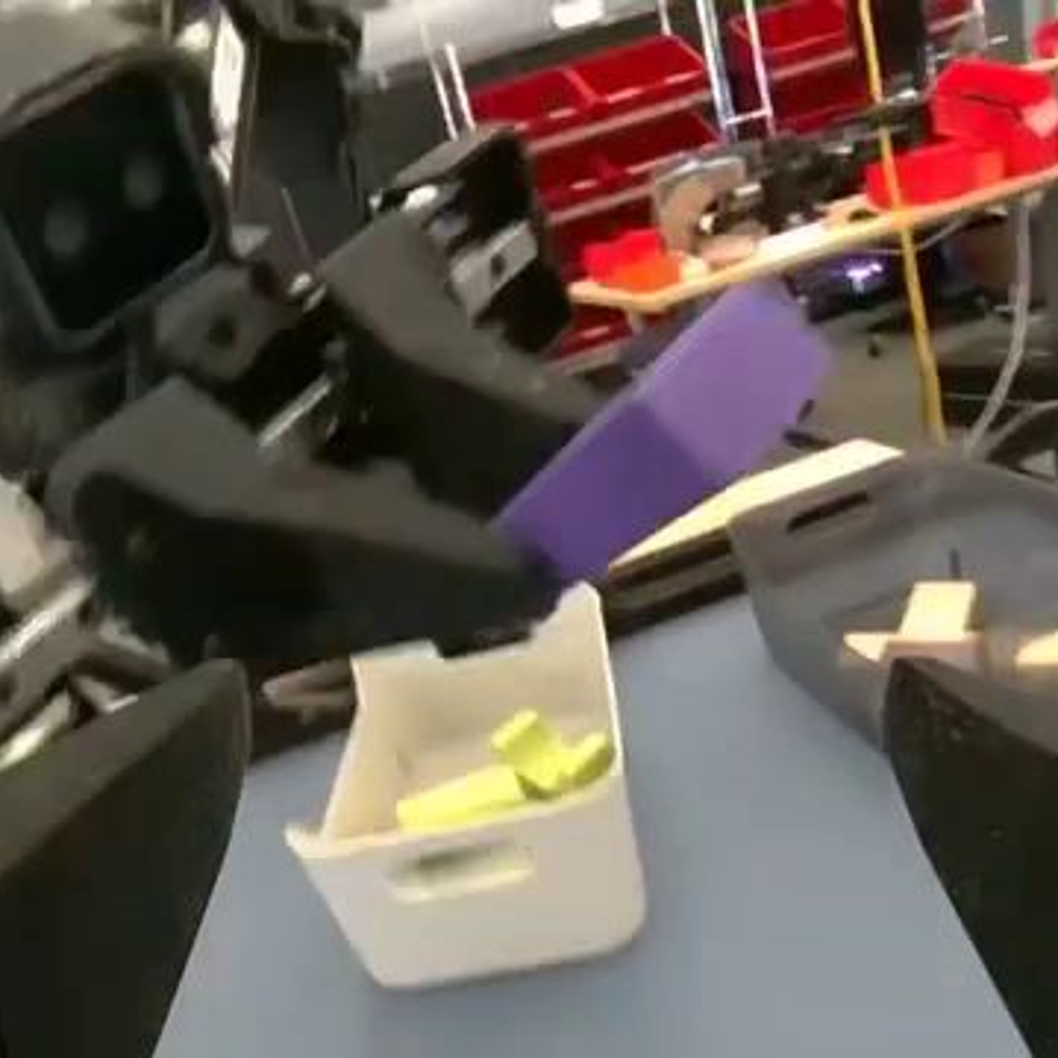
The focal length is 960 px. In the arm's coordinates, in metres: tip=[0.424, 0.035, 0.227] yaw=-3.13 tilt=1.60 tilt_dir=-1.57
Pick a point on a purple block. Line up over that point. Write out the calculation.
Purple block: at (686, 430)
Spot straight below the gripper: below the picture
Gap right in the picture ~ 0.022 m
Gap up in the picture ~ 0.003 m
Picture right, in the arm's axes = (cos(yaw), sin(yaw)) = (cos(-3.13), sin(-3.13)) = (-1.000, -0.012)
Picture up, in the arm's axes = (-sin(yaw), cos(yaw)) = (0.012, -1.000)
Move = gap right * picture right + gap up * picture up = 0.022 * (-1.000, -0.012) + 0.003 * (0.012, -1.000) = (-0.022, -0.003) m
Goal = tip + move = (0.424, 0.035) + (-0.022, -0.003) = (0.402, 0.032) m
Length of the move = sqrt((-0.022)**2 + (-0.003)**2) = 0.022 m
Lined up already (within 0.02 m)? 0.022 >= 0.02, so no
